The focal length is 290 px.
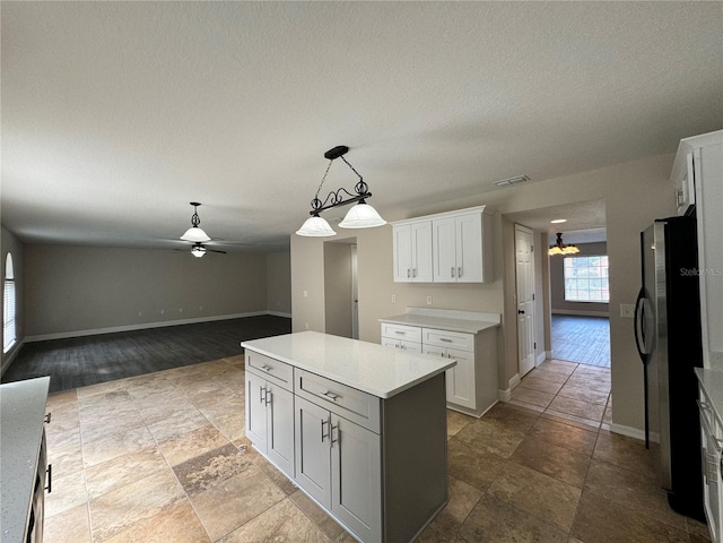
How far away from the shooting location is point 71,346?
6.85 meters

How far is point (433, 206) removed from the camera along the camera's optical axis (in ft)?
13.6

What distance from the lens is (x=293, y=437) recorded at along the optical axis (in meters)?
2.09

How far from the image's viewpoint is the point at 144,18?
1.12 metres

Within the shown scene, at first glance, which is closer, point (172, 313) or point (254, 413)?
point (254, 413)

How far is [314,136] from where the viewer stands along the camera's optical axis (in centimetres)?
208

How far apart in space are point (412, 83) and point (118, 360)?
279 inches

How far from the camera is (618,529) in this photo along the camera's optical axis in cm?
173

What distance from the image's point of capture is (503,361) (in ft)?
11.5

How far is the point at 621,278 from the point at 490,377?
1.61 m

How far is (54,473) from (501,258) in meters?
4.63

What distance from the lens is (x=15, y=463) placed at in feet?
3.22

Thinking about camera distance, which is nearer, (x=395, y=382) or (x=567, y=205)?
(x=395, y=382)

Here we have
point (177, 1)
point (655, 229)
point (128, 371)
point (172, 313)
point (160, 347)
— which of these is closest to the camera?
point (177, 1)

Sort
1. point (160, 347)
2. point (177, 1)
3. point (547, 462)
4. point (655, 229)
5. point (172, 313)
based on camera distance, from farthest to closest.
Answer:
1. point (172, 313)
2. point (160, 347)
3. point (547, 462)
4. point (655, 229)
5. point (177, 1)

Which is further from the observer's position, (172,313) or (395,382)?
(172,313)

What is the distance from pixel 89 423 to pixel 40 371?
3144 millimetres

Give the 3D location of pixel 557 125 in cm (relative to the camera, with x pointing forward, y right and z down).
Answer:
(200, 134, -100)

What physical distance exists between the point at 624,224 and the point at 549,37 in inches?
90.4

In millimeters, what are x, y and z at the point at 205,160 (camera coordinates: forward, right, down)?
(2477, -1325, -942)

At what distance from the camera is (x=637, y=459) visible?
7.73ft

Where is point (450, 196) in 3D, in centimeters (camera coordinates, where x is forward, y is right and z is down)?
(374, 113, -96)

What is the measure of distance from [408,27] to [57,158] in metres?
2.93
